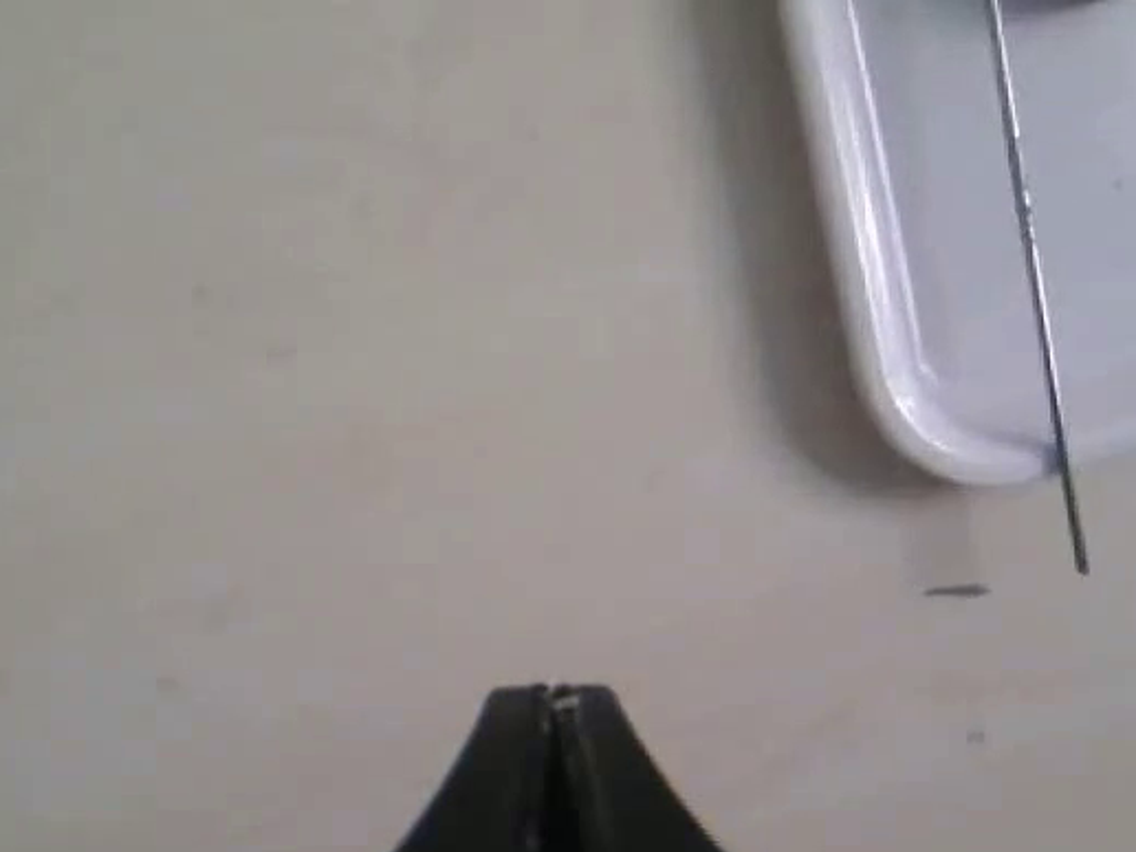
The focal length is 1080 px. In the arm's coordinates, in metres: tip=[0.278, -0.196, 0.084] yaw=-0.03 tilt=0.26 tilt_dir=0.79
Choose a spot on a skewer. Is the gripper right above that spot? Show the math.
Skewer: pixel (1031, 241)
Spot straight below the gripper: (459, 557)
Gap right in the image ~ 0.118 m
Gap up in the image ~ 0.063 m
Image right, in the arm's axes = (cos(yaw), sin(yaw)) = (cos(-0.03), sin(-0.03)) = (1.000, -0.030)
Image up, in the arm's axes = (-sin(yaw), cos(yaw)) = (0.030, 1.000)
Move = gap right * image right + gap up * image up = 0.118 * (1.000, -0.030) + 0.063 * (0.030, 1.000) = (0.120, 0.059) m
Target = tip + move = (0.278, -0.196) + (0.120, 0.059) = (0.398, -0.137) m
Length of the move = sqrt(0.120**2 + 0.059**2) = 0.134 m
Lined up (within 0.02 m)? 0.134 >= 0.02, so no
